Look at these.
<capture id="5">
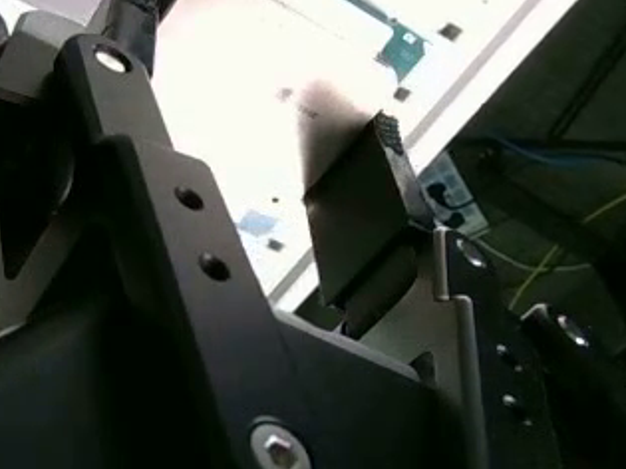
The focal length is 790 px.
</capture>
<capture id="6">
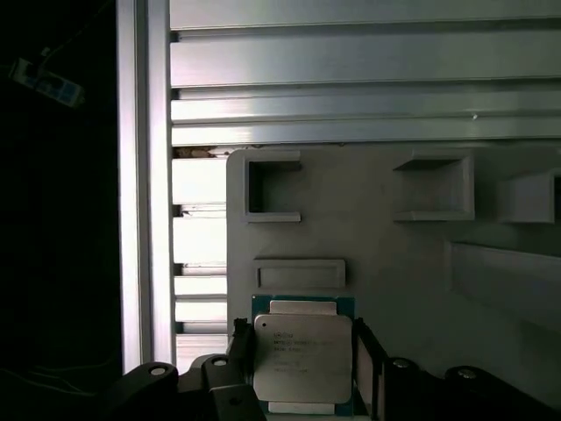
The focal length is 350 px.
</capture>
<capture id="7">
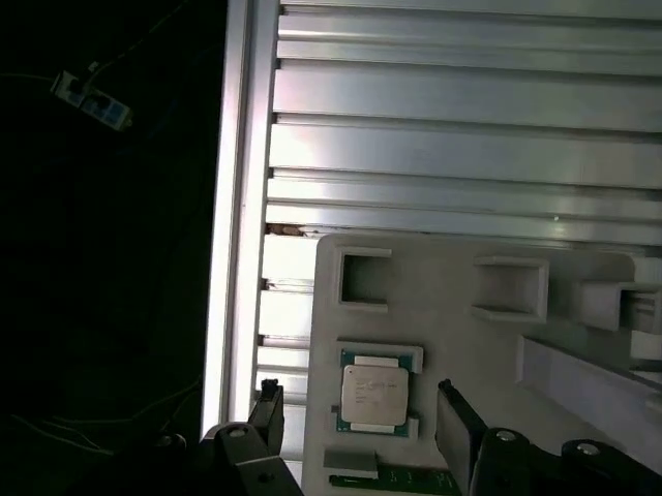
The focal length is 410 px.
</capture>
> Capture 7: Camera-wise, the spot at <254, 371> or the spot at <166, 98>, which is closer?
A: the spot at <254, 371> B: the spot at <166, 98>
A: the spot at <254, 371>
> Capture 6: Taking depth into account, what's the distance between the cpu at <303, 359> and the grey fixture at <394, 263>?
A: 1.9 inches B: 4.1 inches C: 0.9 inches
B: 4.1 inches
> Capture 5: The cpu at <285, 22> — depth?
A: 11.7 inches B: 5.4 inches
B: 5.4 inches
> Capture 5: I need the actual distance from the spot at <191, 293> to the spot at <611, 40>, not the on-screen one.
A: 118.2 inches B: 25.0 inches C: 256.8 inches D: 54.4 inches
D: 54.4 inches
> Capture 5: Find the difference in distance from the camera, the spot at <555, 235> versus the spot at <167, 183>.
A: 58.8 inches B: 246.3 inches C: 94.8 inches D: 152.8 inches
A: 58.8 inches
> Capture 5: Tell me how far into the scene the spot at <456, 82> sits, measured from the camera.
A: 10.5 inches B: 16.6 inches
B: 16.6 inches
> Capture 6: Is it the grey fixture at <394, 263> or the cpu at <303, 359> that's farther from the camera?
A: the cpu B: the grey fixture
B: the grey fixture
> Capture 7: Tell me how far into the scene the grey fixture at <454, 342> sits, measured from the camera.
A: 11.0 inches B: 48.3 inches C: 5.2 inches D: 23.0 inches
A: 11.0 inches
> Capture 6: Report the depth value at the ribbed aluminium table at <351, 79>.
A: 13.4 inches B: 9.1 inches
B: 9.1 inches
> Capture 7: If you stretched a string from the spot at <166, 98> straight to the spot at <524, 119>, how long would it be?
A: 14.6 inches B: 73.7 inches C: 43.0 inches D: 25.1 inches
C: 43.0 inches
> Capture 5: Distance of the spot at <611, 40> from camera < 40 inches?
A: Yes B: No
B: No
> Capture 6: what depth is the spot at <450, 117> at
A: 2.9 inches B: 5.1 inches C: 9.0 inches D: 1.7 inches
C: 9.0 inches
